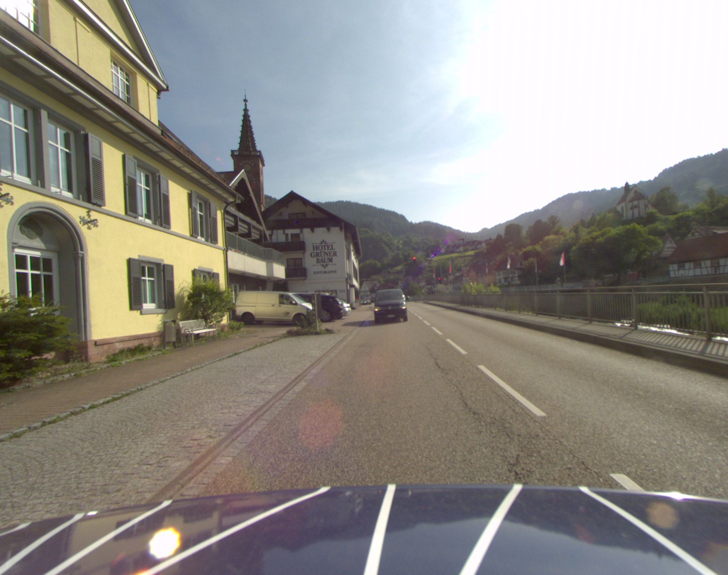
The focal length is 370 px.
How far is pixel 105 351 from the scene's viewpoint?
10.7 m

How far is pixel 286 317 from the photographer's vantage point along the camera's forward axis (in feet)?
70.7

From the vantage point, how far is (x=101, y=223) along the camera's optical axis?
10.9m

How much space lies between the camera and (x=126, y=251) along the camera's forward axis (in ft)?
38.8

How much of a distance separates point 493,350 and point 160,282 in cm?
1127

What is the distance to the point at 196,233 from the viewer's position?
52.5 feet

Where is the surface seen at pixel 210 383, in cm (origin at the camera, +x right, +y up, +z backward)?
(-307, -195, -781)

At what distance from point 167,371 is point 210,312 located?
553 centimetres

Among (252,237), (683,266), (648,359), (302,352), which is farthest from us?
(683,266)

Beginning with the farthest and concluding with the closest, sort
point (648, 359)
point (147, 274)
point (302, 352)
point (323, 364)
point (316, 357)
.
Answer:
point (147, 274) → point (302, 352) → point (316, 357) → point (323, 364) → point (648, 359)

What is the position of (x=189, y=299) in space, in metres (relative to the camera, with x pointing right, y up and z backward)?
(-6.29, -0.48, -14.29)

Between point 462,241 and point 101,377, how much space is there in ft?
102

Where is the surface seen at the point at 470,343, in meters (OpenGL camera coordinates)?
(3.65, -1.88, -12.25)

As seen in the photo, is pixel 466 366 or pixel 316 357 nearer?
pixel 466 366

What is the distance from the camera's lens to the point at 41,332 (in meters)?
7.44

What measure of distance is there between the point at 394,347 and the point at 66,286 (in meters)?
8.80

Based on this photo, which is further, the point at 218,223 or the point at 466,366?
the point at 218,223

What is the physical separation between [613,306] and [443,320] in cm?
1267

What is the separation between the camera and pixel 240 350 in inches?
485

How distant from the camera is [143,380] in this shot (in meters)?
8.16

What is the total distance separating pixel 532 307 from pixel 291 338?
37.3ft

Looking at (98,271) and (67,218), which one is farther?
(98,271)

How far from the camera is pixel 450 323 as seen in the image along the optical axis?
20417mm
